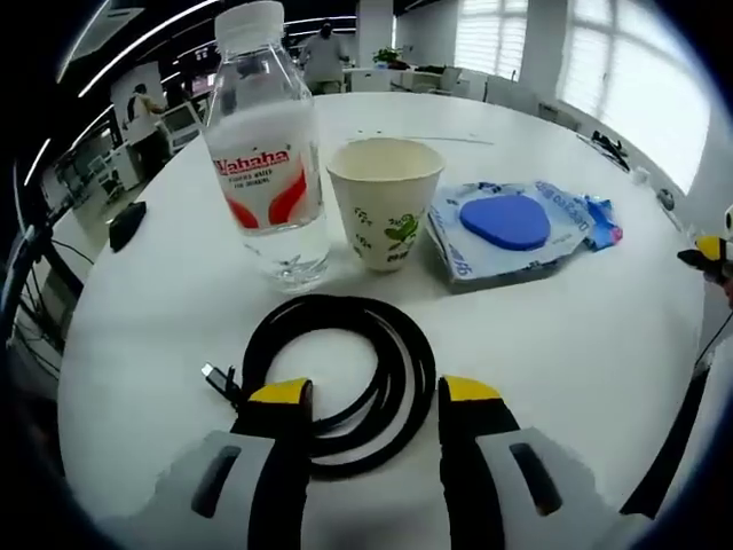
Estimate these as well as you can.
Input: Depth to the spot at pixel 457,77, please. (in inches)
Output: 81.9in
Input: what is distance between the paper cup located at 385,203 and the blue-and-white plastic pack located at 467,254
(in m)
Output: 0.094m
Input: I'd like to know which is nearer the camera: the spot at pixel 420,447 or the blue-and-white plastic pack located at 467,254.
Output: the spot at pixel 420,447
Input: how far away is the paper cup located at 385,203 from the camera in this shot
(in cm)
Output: 12.5cm
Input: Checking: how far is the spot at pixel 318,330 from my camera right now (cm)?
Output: 15.0cm
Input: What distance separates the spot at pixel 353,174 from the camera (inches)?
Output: 6.1in
